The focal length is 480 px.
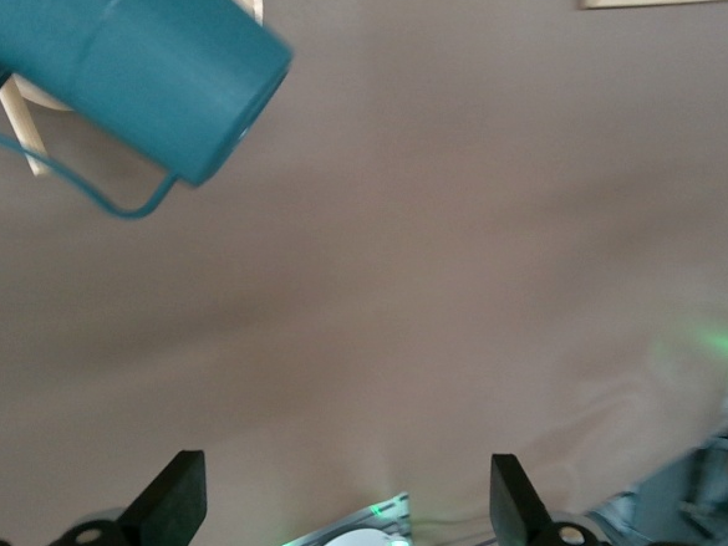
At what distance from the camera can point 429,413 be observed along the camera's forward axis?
0.679 metres

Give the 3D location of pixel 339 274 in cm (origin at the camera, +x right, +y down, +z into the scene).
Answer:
(-2.8, 0.2, 55.0)

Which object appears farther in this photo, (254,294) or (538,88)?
(538,88)

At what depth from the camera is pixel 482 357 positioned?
68.6 cm

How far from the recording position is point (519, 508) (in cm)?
11.5

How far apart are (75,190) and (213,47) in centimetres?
29.2

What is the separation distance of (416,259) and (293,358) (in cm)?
18.8

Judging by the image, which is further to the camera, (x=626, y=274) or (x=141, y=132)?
(x=626, y=274)

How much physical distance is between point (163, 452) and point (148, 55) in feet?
1.523

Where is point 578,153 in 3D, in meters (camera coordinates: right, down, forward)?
(0.287, -0.160, 0.635)

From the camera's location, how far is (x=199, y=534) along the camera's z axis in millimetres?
589

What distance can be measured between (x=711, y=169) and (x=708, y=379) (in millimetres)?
481

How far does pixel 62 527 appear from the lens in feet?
1.689

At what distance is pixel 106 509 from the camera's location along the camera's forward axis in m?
0.528

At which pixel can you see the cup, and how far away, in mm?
(142, 67), 192 mm

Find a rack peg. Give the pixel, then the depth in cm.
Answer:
(23,128), 26.4 cm

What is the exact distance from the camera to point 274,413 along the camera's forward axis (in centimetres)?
57.5

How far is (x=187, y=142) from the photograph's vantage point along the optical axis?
0.210 metres
